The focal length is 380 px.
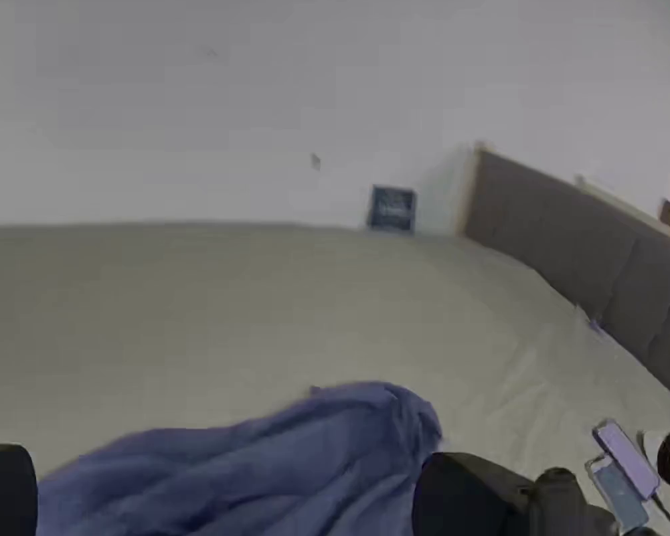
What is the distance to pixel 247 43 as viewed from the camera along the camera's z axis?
90.2 centimetres

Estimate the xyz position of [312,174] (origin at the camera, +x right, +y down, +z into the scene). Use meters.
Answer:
(-0.062, -0.284, 1.145)

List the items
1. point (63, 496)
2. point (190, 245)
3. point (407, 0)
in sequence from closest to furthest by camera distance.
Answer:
1. point (63, 496)
2. point (190, 245)
3. point (407, 0)

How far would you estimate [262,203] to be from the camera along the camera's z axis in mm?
1119

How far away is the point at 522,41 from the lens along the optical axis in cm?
123.9

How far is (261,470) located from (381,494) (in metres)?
0.122

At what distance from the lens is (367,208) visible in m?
1.274

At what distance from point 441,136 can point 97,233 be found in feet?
3.719

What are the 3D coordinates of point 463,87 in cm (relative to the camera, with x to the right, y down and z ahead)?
(48.2, -62.1, 122.4)

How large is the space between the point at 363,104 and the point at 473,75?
18.37 inches

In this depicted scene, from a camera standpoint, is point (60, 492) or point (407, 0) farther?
point (407, 0)

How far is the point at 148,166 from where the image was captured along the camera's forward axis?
93.4cm

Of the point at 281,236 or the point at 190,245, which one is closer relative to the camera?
the point at 190,245

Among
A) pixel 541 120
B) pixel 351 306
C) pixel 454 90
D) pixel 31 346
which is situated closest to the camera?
pixel 31 346

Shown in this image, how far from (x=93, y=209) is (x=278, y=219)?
22.10 inches

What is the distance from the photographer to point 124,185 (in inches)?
36.35

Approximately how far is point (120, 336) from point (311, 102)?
2.781 ft

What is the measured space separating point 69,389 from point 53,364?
0.197 feet

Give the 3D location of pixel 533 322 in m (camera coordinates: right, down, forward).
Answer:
(0.475, 0.119, 0.834)

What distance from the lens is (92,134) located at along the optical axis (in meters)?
0.829

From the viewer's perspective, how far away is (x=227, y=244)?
35.60 inches

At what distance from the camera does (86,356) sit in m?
0.431

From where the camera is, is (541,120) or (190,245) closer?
(190,245)
